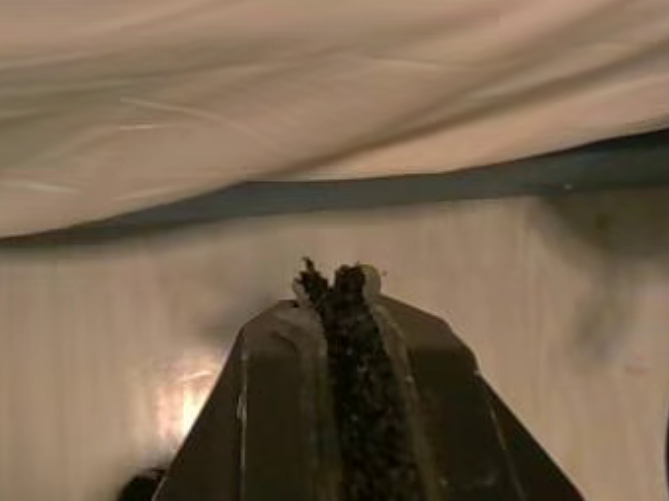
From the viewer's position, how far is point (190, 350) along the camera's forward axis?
63.6 cm

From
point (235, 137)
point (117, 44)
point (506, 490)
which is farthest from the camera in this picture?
point (235, 137)

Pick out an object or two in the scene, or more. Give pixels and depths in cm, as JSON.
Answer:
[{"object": "floor", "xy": [10, 379], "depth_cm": 61.9}]

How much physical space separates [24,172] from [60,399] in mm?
331

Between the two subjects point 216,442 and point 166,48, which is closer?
point 216,442

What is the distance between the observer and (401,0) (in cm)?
26.9

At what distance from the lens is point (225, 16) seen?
0.856 feet

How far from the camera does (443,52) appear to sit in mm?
295

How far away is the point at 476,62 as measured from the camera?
0.302 m

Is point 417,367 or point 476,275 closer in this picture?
point 417,367

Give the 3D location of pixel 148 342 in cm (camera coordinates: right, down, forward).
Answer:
(-15.1, 7.5, 63.3)

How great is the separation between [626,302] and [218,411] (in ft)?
2.221

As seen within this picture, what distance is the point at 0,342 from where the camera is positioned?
624 millimetres

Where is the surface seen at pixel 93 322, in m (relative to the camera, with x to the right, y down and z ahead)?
(-0.197, 0.059, 0.633)

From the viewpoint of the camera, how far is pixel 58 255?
644 mm

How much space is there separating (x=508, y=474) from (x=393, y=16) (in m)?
0.227

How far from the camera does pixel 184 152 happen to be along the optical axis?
33.9 centimetres

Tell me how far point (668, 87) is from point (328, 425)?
0.297m
